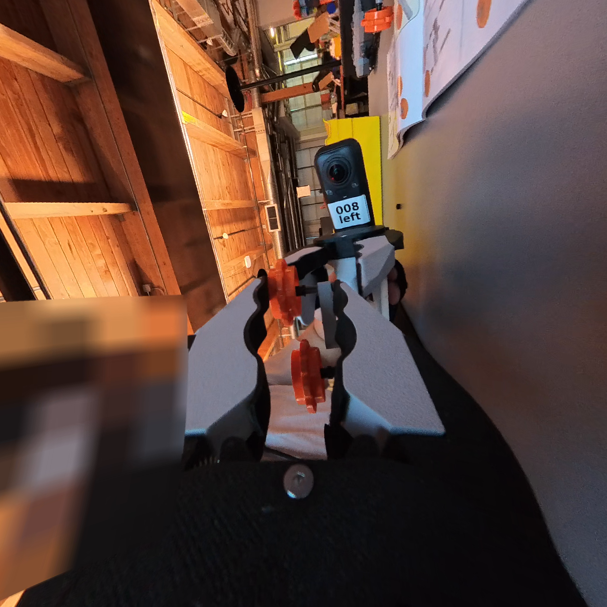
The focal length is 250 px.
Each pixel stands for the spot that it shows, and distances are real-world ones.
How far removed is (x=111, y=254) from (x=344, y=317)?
363.1 cm

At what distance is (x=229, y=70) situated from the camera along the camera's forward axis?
2.693 meters

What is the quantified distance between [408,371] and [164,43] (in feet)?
19.755

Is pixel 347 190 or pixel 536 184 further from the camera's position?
pixel 347 190

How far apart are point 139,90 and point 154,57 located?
0.334 meters

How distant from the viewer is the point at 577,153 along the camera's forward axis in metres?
0.078

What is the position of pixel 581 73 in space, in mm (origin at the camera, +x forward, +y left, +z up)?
(75, -82, 68)

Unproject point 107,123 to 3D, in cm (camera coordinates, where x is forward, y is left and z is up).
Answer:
(268.2, 206.9, 189.6)

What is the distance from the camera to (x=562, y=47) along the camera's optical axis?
0.081 meters

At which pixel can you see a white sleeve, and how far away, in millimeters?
(295, 423), 371 millimeters

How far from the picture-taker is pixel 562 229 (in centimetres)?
8.6

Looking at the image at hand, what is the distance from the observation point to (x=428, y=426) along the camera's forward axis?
0.064m

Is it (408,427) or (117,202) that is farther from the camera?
(117,202)

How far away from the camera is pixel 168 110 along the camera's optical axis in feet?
8.541

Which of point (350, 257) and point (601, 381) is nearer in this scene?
point (601, 381)

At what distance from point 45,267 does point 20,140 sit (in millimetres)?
1073

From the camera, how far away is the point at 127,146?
2.747 m

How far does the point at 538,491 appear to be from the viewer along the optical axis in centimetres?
10.7
